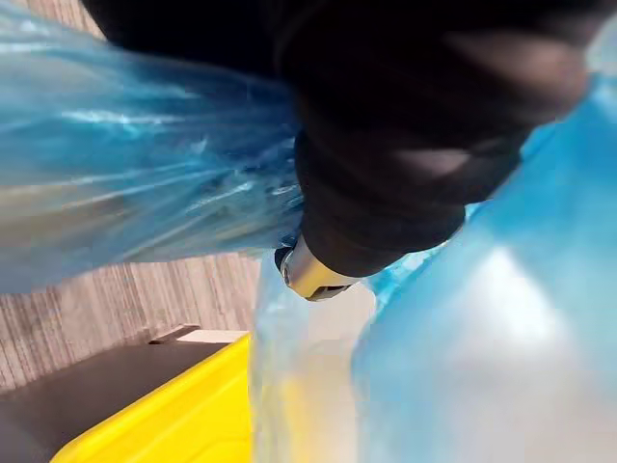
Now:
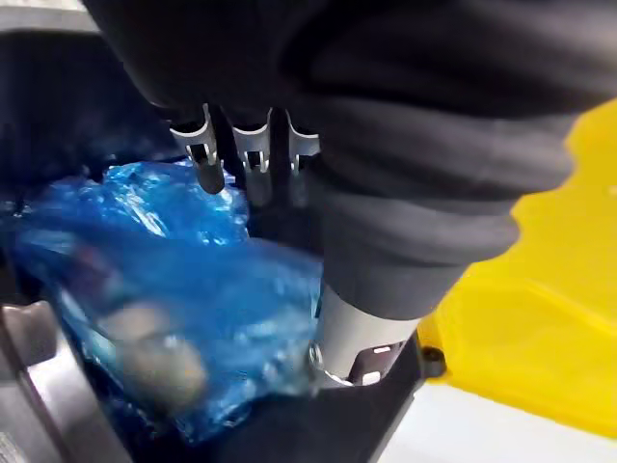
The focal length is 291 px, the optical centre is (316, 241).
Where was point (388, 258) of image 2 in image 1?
on the gripper
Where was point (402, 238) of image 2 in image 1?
moved
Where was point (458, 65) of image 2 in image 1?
on the gripper
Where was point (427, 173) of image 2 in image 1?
on the gripper
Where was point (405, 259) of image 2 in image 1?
on the gripper
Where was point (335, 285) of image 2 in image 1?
on the gripper
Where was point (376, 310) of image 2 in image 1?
on the gripper
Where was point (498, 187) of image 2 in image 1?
on the gripper
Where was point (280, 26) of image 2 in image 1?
on the gripper
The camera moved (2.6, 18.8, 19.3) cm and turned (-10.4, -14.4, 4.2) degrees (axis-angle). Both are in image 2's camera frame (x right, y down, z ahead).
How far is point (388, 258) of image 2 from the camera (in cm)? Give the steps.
Match in image 1: it moves with the camera, so can't triangulate
Depth: about 7.9 cm
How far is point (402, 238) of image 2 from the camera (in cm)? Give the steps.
Match in image 1: it moved, so can't triangulate
Depth: about 7.1 cm
